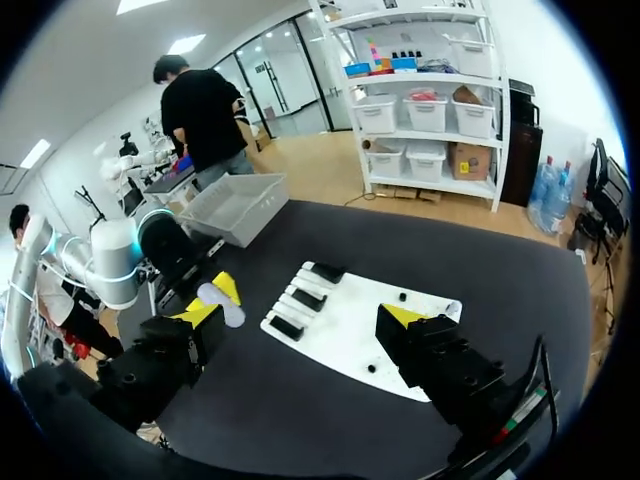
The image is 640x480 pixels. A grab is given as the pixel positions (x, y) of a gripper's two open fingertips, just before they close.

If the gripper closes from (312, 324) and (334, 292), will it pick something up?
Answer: Yes

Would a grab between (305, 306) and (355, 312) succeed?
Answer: No

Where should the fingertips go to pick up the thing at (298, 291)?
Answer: [[305, 314], [318, 293]]

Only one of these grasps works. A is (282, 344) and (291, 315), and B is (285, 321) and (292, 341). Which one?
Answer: A

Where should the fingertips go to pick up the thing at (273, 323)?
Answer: [[282, 342], [296, 320]]

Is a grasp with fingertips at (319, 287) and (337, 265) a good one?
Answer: Yes

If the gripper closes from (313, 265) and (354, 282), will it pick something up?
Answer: Yes

